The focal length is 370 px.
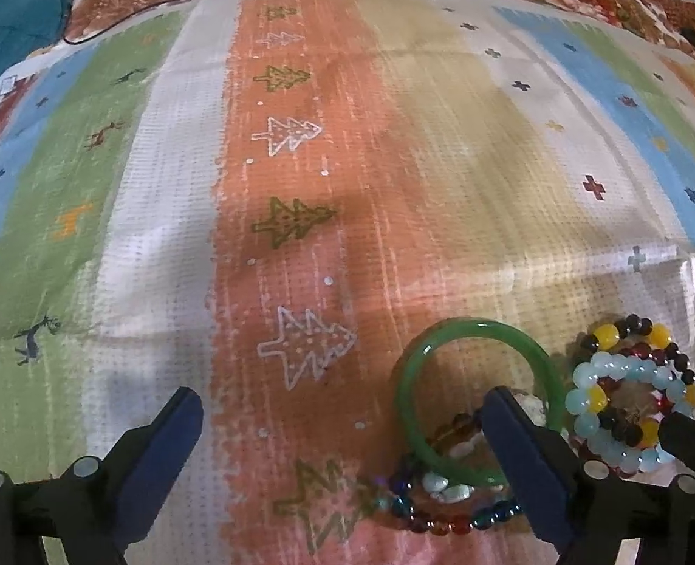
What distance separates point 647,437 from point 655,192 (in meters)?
0.190

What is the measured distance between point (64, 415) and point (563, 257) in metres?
0.262

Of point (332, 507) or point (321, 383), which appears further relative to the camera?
point (321, 383)

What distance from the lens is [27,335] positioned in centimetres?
14.6

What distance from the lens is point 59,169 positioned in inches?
8.16

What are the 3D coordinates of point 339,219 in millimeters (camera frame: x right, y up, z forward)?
(-4, 32, 186)

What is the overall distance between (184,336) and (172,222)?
0.067 meters

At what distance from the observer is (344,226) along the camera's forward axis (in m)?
0.184

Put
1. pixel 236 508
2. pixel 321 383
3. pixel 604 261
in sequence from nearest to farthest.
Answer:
pixel 236 508 < pixel 321 383 < pixel 604 261

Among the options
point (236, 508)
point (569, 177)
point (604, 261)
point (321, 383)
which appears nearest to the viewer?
point (236, 508)

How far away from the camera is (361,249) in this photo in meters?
0.178

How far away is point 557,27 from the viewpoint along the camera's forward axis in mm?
355

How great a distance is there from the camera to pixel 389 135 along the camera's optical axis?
0.713 ft

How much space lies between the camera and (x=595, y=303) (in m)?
0.163

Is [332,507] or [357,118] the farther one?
[357,118]

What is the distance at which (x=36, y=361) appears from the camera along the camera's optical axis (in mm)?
140

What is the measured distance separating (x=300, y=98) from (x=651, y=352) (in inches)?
10.46

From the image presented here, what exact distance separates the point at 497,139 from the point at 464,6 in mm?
281

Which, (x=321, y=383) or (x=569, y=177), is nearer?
(x=321, y=383)

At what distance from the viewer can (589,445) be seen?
12.2 cm

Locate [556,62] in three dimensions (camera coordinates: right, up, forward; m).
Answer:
(0.215, 0.227, 0.290)

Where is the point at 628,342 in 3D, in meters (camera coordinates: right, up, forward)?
(0.147, -0.030, 0.152)

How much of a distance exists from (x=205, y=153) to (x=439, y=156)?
142 mm
